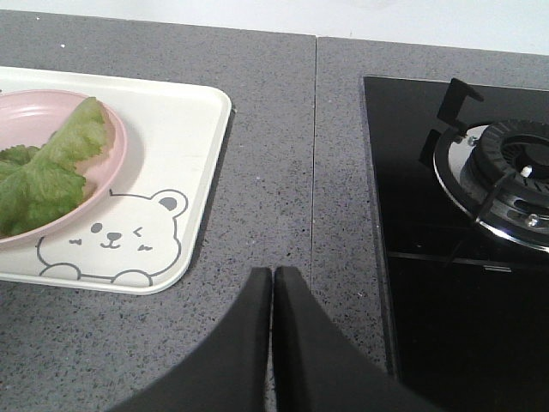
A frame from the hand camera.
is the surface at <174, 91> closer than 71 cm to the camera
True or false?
true
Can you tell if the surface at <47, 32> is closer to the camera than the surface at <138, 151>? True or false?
false
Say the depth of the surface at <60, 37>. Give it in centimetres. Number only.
57.7
